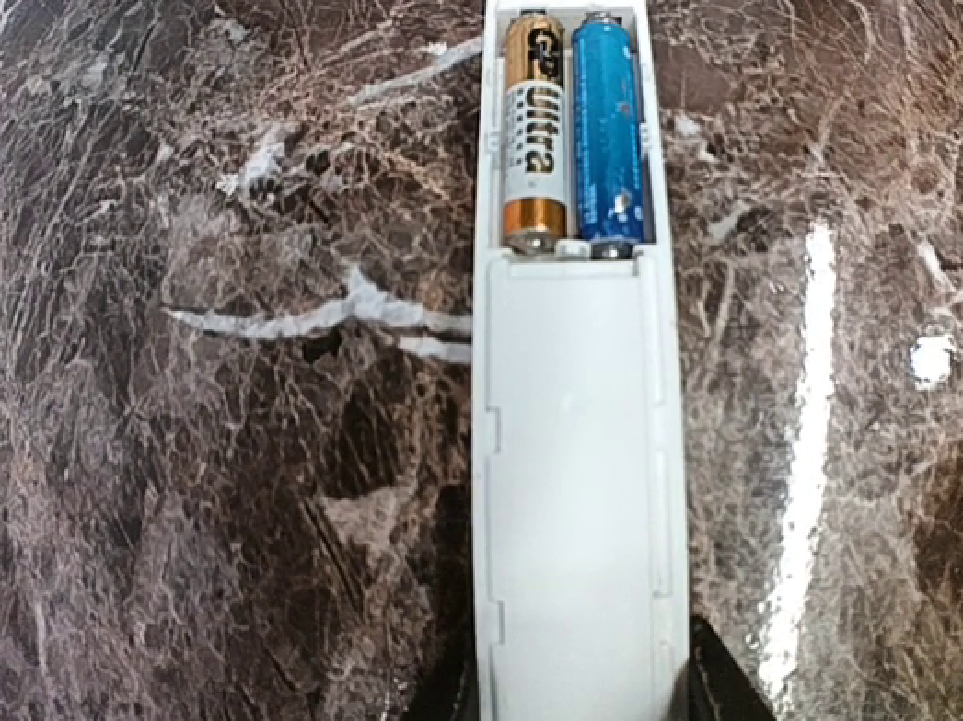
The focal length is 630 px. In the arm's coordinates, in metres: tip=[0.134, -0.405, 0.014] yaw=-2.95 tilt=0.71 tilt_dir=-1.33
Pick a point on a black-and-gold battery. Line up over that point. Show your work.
Black-and-gold battery: at (534, 54)
Going straight down, the gripper lands at: (585, 648)
Error right in the image ≈ -0.006 m
Error up in the image ≈ 0.096 m
Image right, in the arm's axes = (cos(yaw), sin(yaw)) = (cos(-2.95), sin(-2.95)) = (-0.982, -0.190)
Image up, in the arm's axes = (-sin(yaw), cos(yaw)) = (0.190, -0.982)
Move = error right × image right + error up × image up = -0.006 × (-0.982, -0.190) + 0.096 × (0.190, -0.982) = (0.024, -0.093) m
Goal = tip + move = (0.134, -0.405) + (0.024, -0.093) = (0.158, -0.498) m
Distance to move = √(0.024² + (-0.093)²) = 0.096 m
Already lined up (within 0.02 m)? 0.096 ≥ 0.02, so no
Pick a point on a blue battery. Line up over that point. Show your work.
Blue battery: at (612, 227)
Going straight down, the gripper lands at: (585, 648)
Error right in the image ≈ 0.006 m
Error up in the image ≈ 0.063 m
Image right, in the arm's axes = (cos(yaw), sin(yaw)) = (cos(-2.95), sin(-2.95)) = (-0.982, -0.190)
Image up, in the arm's axes = (-sin(yaw), cos(yaw)) = (0.190, -0.982)
Move = error right × image right + error up × image up = 0.006 × (-0.982, -0.190) + 0.063 × (0.190, -0.982) = (0.006, -0.063) m
Goal = tip + move = (0.134, -0.405) + (0.006, -0.063) = (0.140, -0.468) m
Distance to move = √(0.006² + (-0.063)²) = 0.063 m
Already lined up (within 0.02 m)? 0.063 ≥ 0.02, so no
